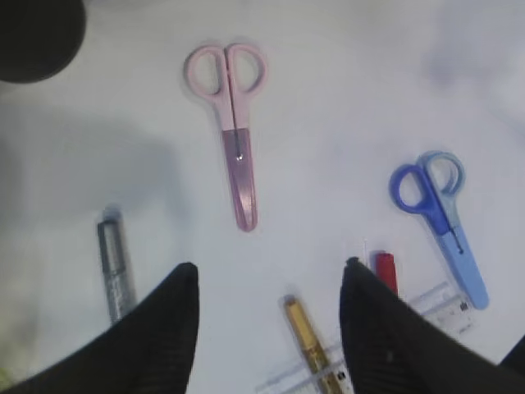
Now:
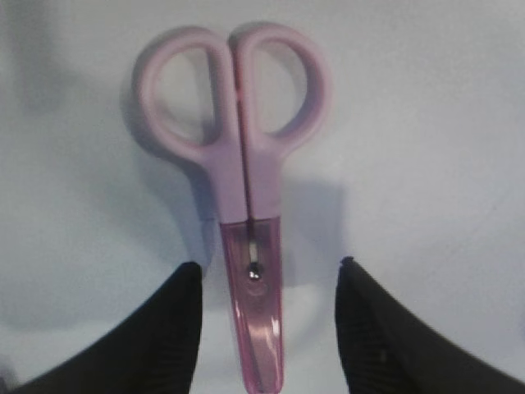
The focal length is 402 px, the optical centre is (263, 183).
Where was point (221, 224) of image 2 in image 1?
[222, 131]
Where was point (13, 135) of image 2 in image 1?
[133, 90]
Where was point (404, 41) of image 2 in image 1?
[299, 49]
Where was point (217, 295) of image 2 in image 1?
[221, 171]
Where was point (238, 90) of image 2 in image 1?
[228, 70]
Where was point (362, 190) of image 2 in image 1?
[288, 117]
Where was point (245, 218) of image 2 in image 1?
[233, 128]
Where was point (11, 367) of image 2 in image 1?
[121, 207]
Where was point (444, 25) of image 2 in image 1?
[316, 41]
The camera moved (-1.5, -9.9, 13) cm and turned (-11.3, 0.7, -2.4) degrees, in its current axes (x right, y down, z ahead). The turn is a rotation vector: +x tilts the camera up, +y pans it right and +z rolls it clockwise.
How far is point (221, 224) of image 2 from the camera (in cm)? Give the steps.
Same point in image 1: (222, 131)
Lens distortion: small
With the camera's turn undone = (222, 131) rotated by (11.3, -0.7, 2.4) degrees = (219, 45)
Disparity in y = 45 - 224 = -179 px
Pixels from centre = 45 - 183 = -138 px
Depth = (focal length × move down - pixels from centre × move ahead) / disparity = (402 × (-9.9) - (-138) × 13) / (-179) = (-3979.8 - (-1794)) / (-179) = -2185.8 / (-179) = 12.2 cm
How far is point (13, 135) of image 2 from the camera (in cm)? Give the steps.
Same point in image 1: (133, 90)
Lens distortion: small
With the camera's turn undone = (133, 90) rotated by (11.3, -0.7, 2.4) degrees = (124, -5)
Disparity in y = -5 - 135 = -140 px
Pixels from centre = -5 - 183 = -188 px
Depth = (focal length × move down - pixels from centre × move ahead) / disparity = (402 × (-9.9) - (-188) × 13) / (-140) = (-3979.8 - (-2444)) / (-140) = -1535.8 / (-140) = 11.0 cm
